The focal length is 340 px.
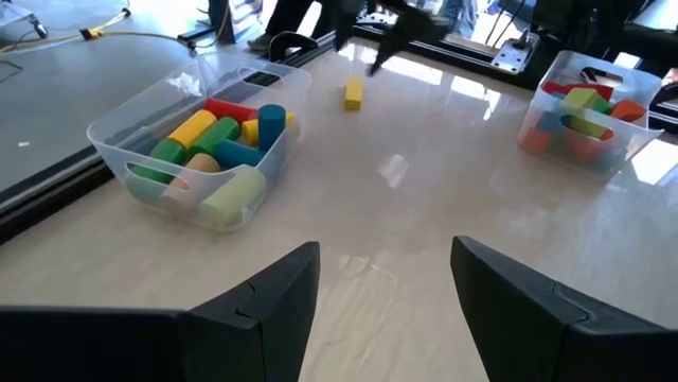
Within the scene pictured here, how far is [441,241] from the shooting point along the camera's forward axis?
0.337 meters

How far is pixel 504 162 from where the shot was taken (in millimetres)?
440

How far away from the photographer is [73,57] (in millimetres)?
2277

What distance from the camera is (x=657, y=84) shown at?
477 millimetres

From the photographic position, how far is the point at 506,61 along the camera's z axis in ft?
2.069

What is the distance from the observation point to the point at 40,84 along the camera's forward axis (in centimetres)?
202.8

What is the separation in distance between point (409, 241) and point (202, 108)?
29.1cm

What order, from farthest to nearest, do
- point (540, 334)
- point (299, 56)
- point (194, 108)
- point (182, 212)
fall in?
point (299, 56) > point (194, 108) > point (182, 212) > point (540, 334)

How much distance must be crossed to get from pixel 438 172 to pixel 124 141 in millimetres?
337

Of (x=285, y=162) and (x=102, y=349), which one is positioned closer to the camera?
(x=102, y=349)

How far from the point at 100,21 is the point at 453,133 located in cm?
332.7

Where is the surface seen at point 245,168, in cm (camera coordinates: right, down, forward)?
(-7.9, -2.1, 28.1)

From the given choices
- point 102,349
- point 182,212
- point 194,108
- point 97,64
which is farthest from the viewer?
point 97,64

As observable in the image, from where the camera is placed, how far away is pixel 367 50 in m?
0.646

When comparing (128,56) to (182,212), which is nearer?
(182,212)

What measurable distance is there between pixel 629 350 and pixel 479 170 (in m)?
0.405

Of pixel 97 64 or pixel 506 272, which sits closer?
pixel 506 272

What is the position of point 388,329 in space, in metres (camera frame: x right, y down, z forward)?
(0.036, 0.106, 0.269)

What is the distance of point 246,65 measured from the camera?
436 millimetres

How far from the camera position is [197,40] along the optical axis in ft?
8.692

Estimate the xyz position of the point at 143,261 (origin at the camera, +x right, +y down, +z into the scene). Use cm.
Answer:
(-17.0, 5.7, 29.1)

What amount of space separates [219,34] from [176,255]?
2.836 metres

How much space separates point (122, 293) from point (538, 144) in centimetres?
49.0
